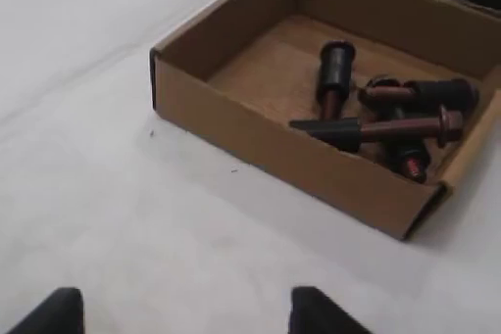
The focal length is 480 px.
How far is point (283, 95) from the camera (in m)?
0.281
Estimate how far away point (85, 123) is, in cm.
26.3
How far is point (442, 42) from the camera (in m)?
0.295
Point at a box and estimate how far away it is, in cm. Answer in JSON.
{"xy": [233, 72], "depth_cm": 29.5}
